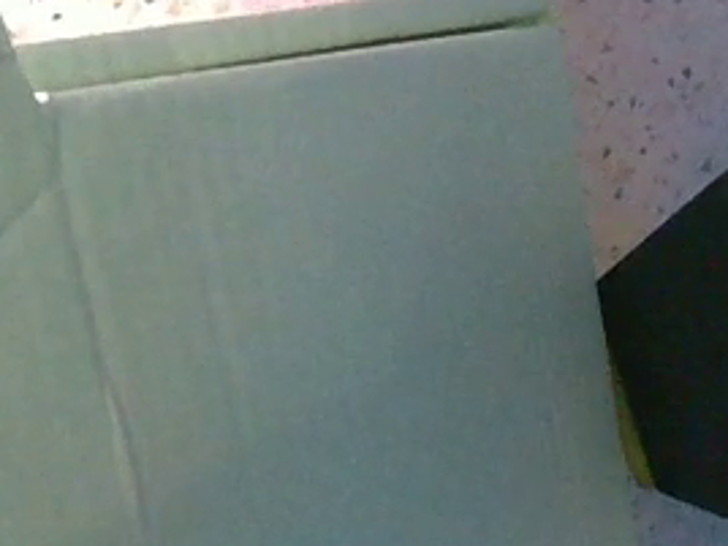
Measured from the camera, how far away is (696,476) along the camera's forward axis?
0.169 metres

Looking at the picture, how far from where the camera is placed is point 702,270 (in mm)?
157

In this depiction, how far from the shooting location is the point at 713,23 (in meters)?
0.227

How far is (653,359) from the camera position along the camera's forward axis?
16.9 cm

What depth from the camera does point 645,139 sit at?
0.220 metres

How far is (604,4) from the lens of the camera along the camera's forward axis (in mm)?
213

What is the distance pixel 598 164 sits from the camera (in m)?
0.215
